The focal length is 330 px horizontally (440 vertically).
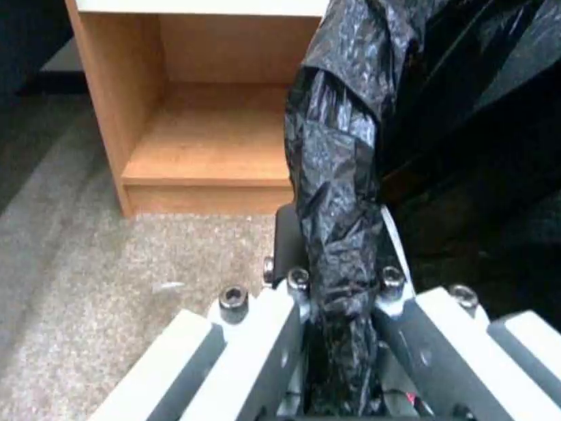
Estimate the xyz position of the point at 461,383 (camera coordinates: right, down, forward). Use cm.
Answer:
(3.8, 2.7, 6.8)

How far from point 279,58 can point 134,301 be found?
20.07 inches

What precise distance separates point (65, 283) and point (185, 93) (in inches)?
15.47

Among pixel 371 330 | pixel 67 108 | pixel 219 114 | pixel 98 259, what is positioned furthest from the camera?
pixel 67 108

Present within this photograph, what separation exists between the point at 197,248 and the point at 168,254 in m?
0.049

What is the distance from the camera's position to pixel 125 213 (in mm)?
615

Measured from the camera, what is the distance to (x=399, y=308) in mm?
91

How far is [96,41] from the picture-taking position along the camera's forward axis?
491mm

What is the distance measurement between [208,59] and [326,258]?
2.518 ft

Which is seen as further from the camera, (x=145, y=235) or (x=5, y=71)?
(x=145, y=235)

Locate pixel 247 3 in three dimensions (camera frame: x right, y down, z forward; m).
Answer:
(-0.044, -0.206, 0.438)

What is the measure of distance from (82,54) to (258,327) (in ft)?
1.690

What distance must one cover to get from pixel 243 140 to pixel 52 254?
360 mm

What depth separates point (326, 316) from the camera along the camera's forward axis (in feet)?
0.295

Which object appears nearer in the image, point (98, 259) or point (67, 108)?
point (98, 259)

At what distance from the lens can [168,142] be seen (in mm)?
649

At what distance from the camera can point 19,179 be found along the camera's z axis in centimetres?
68.3

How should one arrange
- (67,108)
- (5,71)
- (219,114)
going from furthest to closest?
(67,108) → (219,114) → (5,71)

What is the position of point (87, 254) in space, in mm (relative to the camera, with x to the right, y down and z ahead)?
(-325, 55, 569)

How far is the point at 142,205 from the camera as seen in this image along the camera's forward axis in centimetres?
62.0

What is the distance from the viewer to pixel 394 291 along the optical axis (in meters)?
0.092

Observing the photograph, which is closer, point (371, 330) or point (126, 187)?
point (371, 330)

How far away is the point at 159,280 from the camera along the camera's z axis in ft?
1.767
